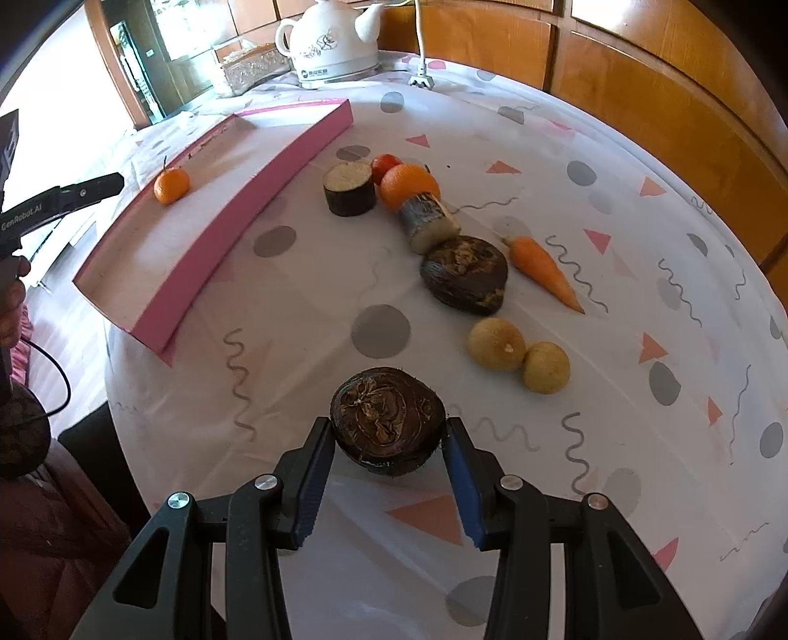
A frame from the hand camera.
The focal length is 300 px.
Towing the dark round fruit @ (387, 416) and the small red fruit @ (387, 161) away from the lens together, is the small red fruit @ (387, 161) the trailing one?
No.
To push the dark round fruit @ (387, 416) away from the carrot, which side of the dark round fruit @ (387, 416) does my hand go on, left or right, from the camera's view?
Right.
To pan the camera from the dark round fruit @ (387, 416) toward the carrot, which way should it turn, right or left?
Right.
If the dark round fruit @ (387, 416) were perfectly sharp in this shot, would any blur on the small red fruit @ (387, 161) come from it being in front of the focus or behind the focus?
Behind the focus.
